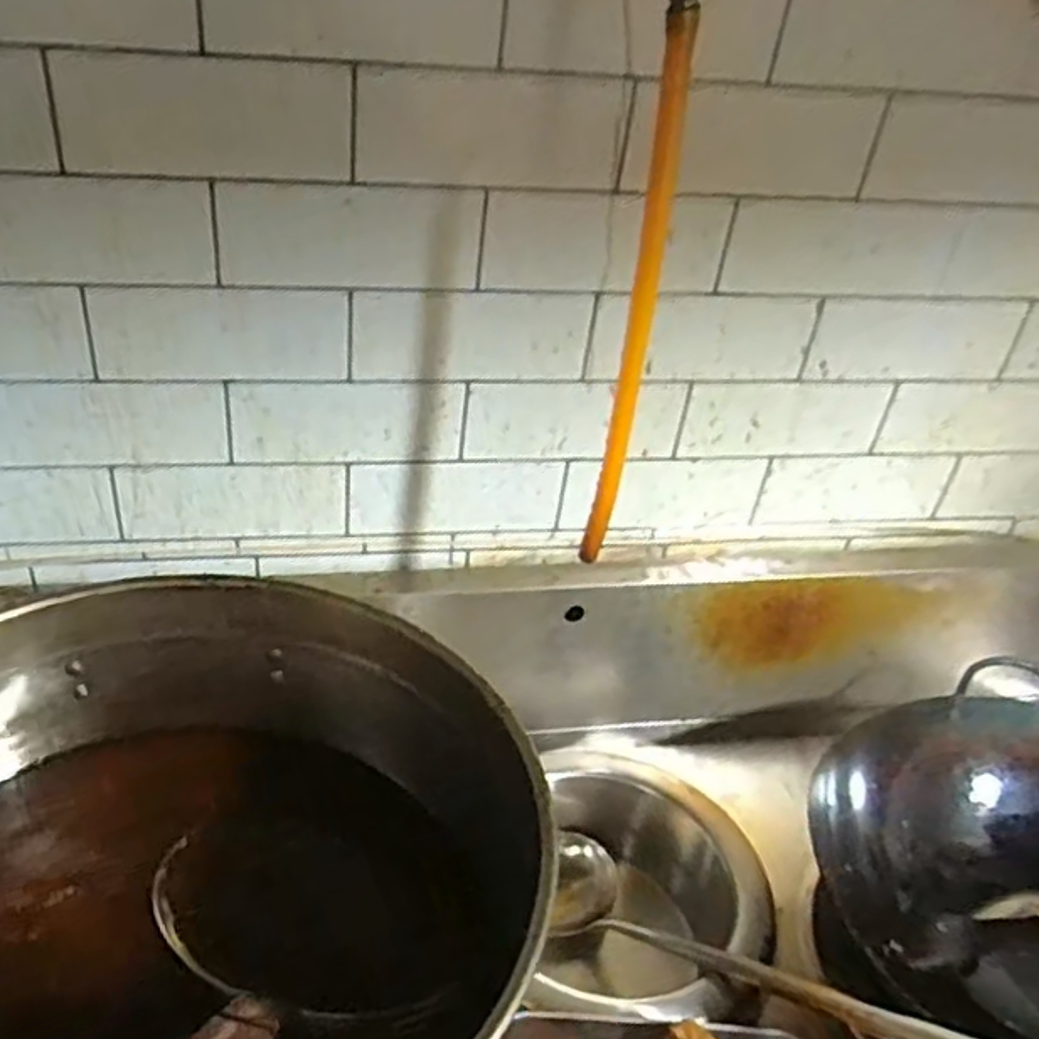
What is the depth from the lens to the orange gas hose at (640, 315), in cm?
62.7
